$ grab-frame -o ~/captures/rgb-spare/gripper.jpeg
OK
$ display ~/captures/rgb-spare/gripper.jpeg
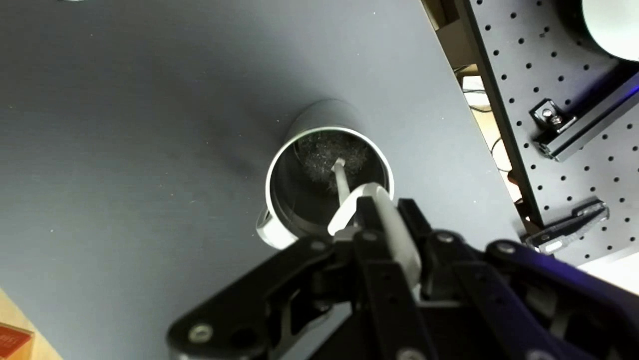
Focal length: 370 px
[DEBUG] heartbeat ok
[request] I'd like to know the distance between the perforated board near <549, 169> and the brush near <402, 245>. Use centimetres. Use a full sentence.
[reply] As the crow flies, the perforated board near <549, 169> to the brush near <402, 245> is 42.5 cm.
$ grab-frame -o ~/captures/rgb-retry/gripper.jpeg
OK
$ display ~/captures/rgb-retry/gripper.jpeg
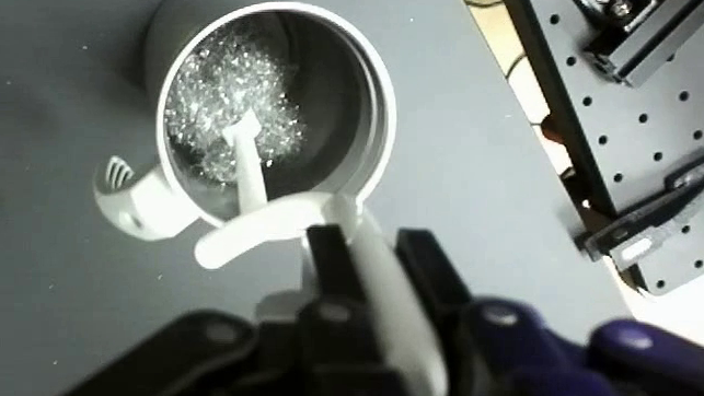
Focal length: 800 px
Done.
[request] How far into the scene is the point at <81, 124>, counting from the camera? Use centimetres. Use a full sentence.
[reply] From the lens, the point at <81, 124> is about 48.3 cm away.
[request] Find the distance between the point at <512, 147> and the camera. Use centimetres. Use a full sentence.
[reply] The camera is separated from the point at <512, 147> by 55.7 cm.
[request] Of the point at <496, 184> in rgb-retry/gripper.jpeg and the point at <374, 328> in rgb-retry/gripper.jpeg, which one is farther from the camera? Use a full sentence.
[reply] Seen from the camera, of the point at <374, 328> in rgb-retry/gripper.jpeg and the point at <496, 184> in rgb-retry/gripper.jpeg the further one is the point at <496, 184> in rgb-retry/gripper.jpeg.
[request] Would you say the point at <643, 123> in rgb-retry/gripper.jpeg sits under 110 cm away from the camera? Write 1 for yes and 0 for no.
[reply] 1
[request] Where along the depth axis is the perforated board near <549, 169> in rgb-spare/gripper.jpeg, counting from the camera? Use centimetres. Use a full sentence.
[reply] The perforated board near <549, 169> in rgb-spare/gripper.jpeg appears at a camera distance of 46.5 cm.
